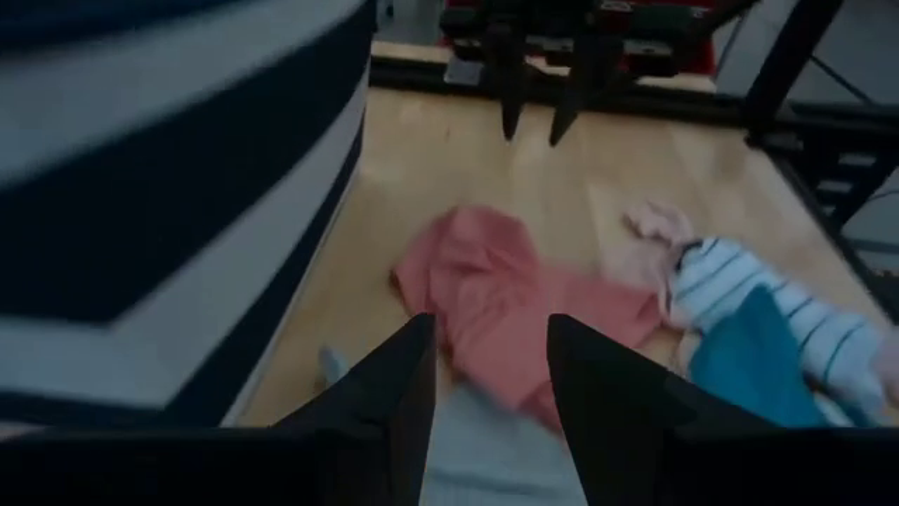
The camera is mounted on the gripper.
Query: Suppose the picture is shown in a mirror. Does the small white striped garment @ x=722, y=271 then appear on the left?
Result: yes
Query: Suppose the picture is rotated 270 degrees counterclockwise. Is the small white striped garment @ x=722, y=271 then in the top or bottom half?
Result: bottom
